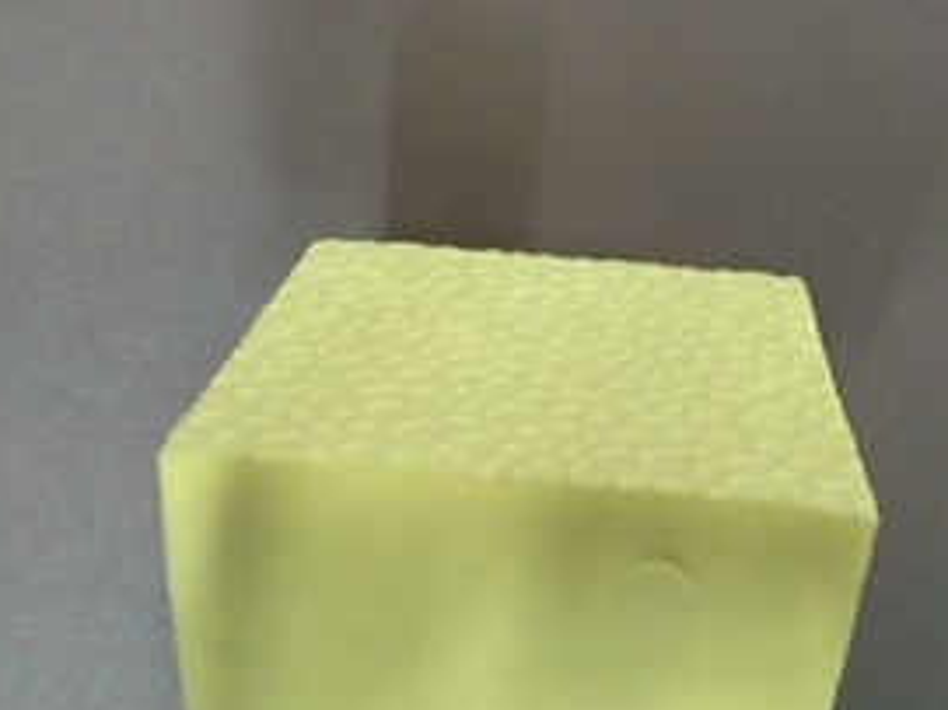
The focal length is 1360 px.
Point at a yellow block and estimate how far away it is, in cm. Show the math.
Location: (515, 519)
Endpoints: (176, 623), (839, 676)
Apparent span = √((839 − 176)² + (676 − 623)²) = 665 px
True span ≈ 5.8 cm
Distance from the camera = focal length × true span ÷ apparent span = 1360 × 5.8 ÷ 665 = 11.9 cm
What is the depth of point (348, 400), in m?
0.12
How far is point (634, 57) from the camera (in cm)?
18.6
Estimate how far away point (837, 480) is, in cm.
11.8
